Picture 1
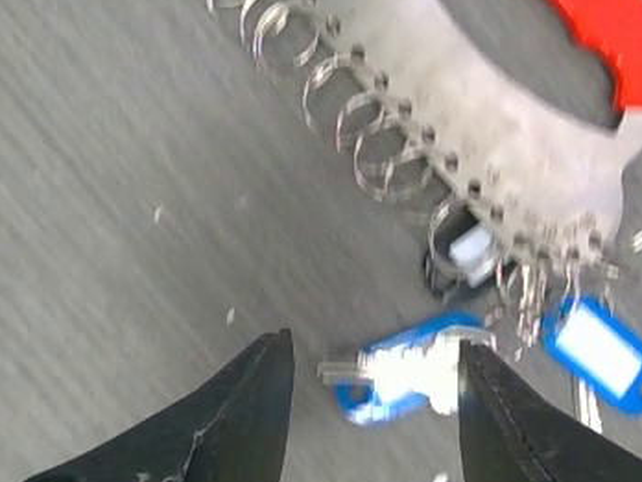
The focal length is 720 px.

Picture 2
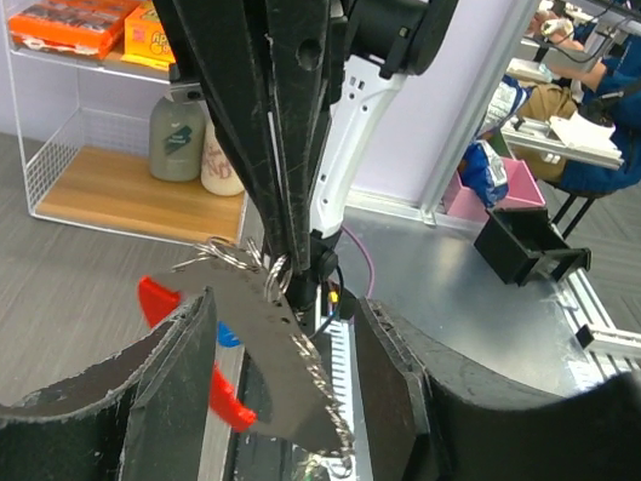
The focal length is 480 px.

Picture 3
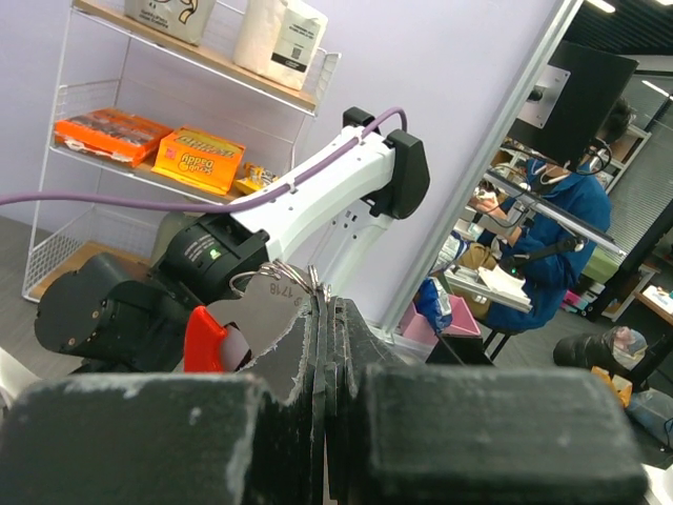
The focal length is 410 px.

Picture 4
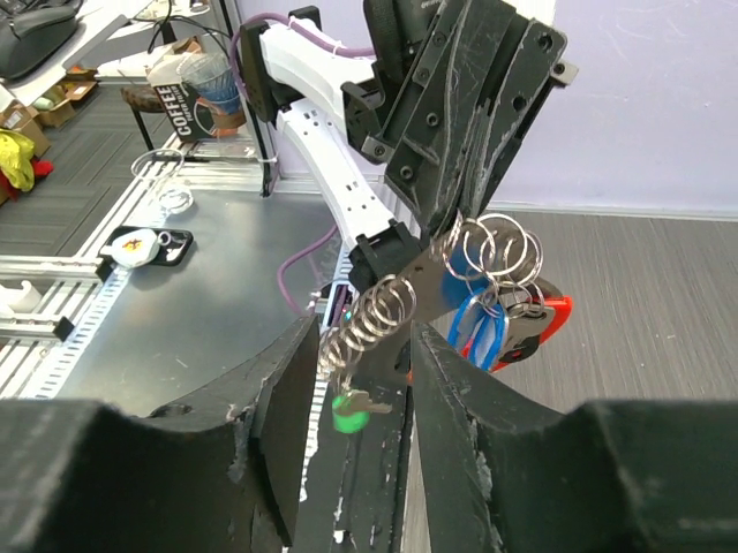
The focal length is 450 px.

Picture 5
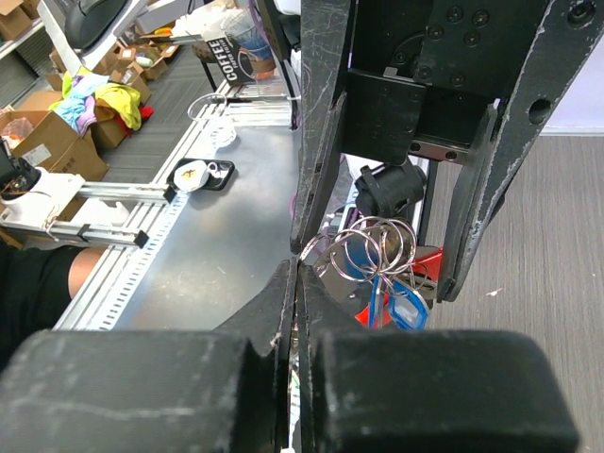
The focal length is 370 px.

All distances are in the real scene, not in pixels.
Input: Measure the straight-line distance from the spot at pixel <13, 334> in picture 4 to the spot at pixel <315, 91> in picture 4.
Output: That's roughly 58.0 centimeters.
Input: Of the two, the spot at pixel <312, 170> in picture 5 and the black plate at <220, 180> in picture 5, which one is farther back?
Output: It's the black plate at <220, 180> in picture 5.
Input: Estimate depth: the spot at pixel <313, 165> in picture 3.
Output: 40.4 centimeters or so.
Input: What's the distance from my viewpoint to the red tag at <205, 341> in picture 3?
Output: Somewhere near 18.4 centimeters.
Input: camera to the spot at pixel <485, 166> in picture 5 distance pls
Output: 14.5 centimeters, roughly.
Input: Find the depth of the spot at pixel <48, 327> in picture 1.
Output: Looks like 20.0 centimeters.
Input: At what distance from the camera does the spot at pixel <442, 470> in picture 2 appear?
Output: The depth is 6.6 centimeters.
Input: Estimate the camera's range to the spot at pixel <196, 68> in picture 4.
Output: The camera is 80.1 centimeters from the spot at pixel <196, 68> in picture 4.
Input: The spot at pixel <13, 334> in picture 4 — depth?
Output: 65.5 centimeters from the camera.
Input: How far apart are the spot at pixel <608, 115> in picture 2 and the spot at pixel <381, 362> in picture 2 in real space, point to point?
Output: Around 146.1 centimeters, point to point.
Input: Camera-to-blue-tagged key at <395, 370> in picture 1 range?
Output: That's 20.8 centimeters.
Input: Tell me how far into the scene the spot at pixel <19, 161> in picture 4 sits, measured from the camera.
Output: I'd say 220.0 centimeters.
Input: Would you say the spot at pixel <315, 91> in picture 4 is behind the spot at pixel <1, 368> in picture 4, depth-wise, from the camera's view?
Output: No.
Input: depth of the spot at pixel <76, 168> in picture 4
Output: Approximately 242.4 centimeters.
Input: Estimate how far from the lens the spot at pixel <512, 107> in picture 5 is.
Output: 13.7 centimeters or so.
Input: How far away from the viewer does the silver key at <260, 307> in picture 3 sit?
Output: Depth: 17.0 centimeters.
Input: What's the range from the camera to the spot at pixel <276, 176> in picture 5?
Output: The depth is 74.3 centimeters.
